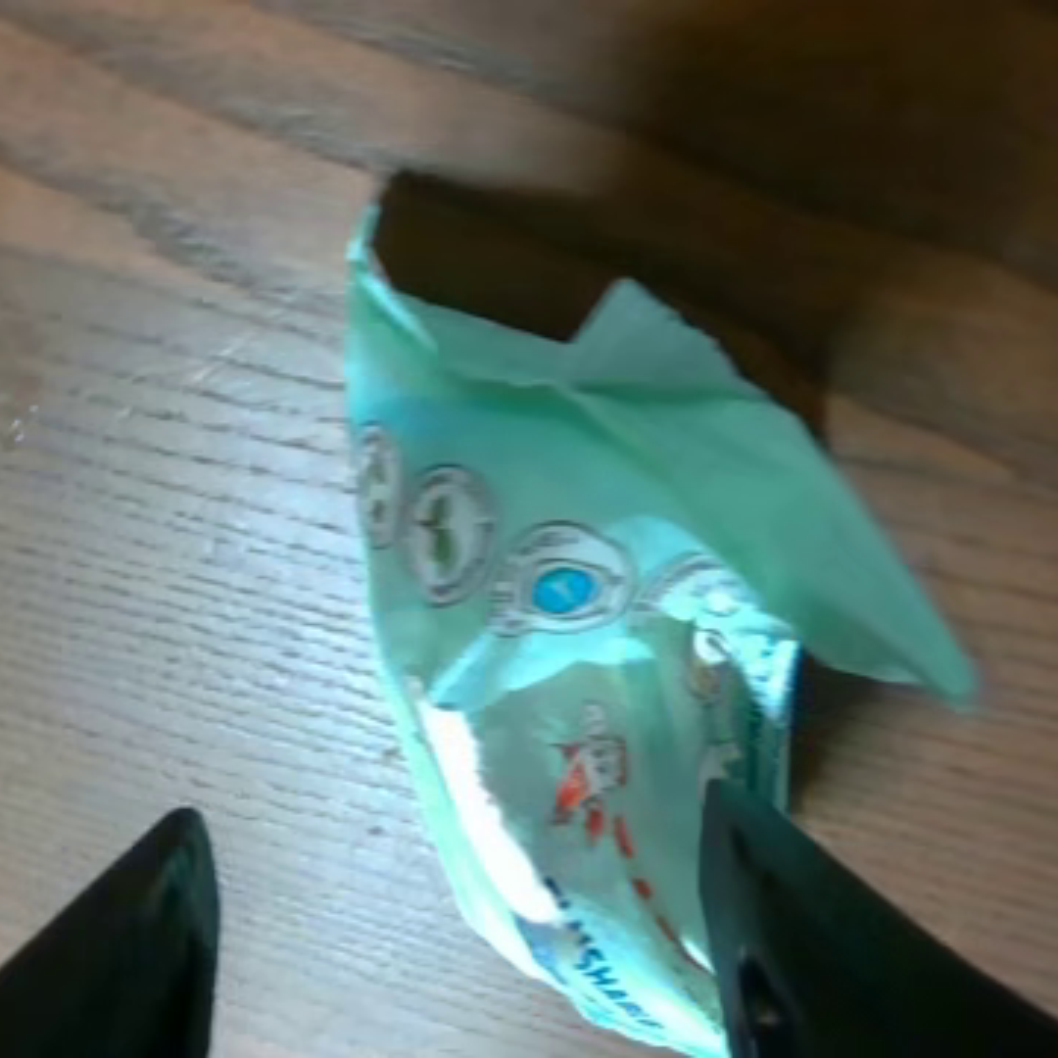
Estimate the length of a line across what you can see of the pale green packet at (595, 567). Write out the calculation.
Actual size ≈ 6.0 cm
Edges: (424, 804), (737, 374)
Apparent size = sqrt((737 - 424)^2 + (804 - 374)^2) = 532 px
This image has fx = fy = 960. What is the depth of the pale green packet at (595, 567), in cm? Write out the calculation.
Depth = focal length * actual size / apparent size = 960 * 6.0 / 532 = 10.8 cm
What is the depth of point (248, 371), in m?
0.133
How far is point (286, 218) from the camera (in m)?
0.122
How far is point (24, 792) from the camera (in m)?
0.185
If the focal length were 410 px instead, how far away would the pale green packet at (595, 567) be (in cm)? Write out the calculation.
Depth = focal length * actual size / apparent size = 410 * 6.0 / 532 = 4.6 cm
